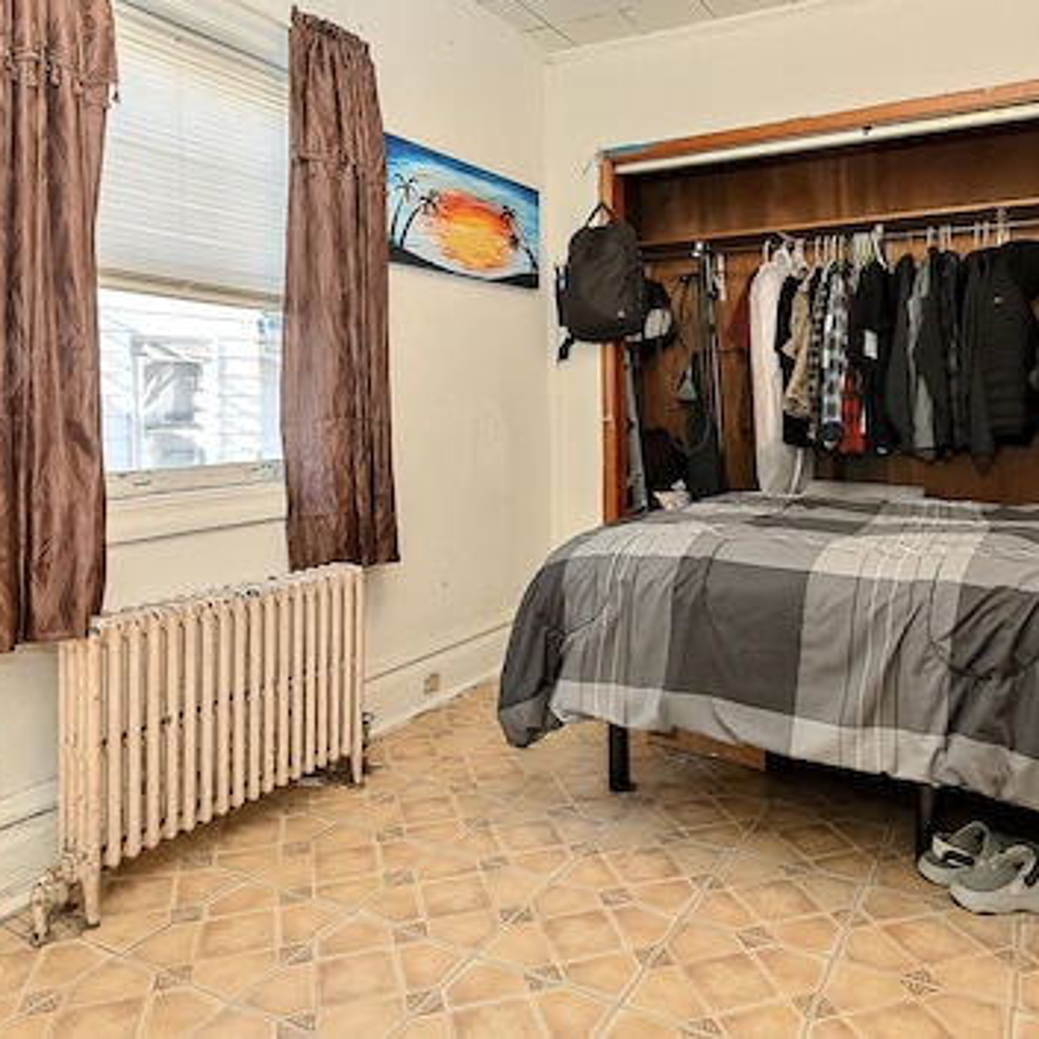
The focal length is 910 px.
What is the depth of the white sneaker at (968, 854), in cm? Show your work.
Edge pixels: (920, 876), (992, 828)
Real span parallel to the image plane ~ 19.5 cm
Span in the image = sqrt((992 - 920)**2 + (876 - 828)**2) = 87 px
Distance = focal length * real span / span in the image = 910 * 19.5 / 87 = 204.0 cm
